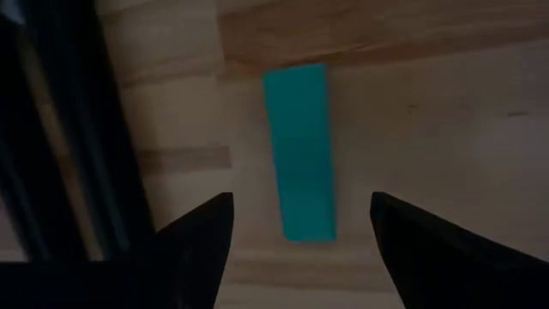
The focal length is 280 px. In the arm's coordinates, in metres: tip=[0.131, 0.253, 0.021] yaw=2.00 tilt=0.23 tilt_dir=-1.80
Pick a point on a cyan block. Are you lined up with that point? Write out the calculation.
Cyan block: pixel (298, 154)
Where the gripper would land: (306, 187)
Gap right in the image ~ -0.004 m
Gap up in the image ~ 0.016 m
Image right, in the arm's axes = (cos(yaw), sin(yaw)) = (cos(2.00), sin(2.00)) = (-0.416, 0.909)
Image up, in the arm's axes = (-sin(yaw), cos(yaw)) = (-0.909, -0.416)
Move = gap right * image right + gap up * image up = -0.004 * (-0.416, 0.909) + 0.016 * (-0.909, -0.416) = (-0.013, -0.010) m
Goal = tip + move = (0.131, 0.253) + (-0.013, -0.010) = (0.118, 0.243) m
Distance to move = sqrt((-0.013)**2 + (-0.010)**2) = 0.016 m
Lined up (within 0.02 m)? 0.016 < 0.02, so yes
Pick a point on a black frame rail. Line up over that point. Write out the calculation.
Black frame rail: pixel (77, 129)
Where the gripper would land: (306, 187)
Gap right in the image ~ -0.119 m
Gap up in the image ~ 0.027 m
Image right, in the arm's axes = (cos(yaw), sin(yaw)) = (cos(2.00), sin(2.00)) = (-0.416, 0.909)
Image up, in the arm's axes = (-sin(yaw), cos(yaw)) = (-0.909, -0.416)
Move = gap right * image right + gap up * image up = -0.119 * (-0.416, 0.909) + 0.027 * (-0.909, -0.416) = (0.025, -0.119) m
Goal = tip + move = (0.131, 0.253) + (0.025, -0.119) = (0.156, 0.134) m
Distance to move = sqrt(0.025**2 + (-0.119)**2) = 0.122 m
Lined up to begin with (within 0.02 m)? 0.122 >= 0.02, so no
